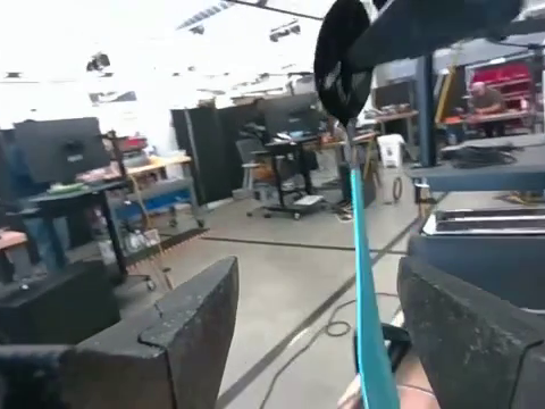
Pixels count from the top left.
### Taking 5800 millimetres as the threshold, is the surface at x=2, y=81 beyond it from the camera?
No

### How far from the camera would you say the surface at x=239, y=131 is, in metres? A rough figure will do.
5.16 metres

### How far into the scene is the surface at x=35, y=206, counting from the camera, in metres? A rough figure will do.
2.68 metres

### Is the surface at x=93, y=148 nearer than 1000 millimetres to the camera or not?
No

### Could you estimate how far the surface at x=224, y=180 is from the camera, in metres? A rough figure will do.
5.29 metres

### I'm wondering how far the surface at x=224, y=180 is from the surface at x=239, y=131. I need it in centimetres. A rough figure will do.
72 centimetres

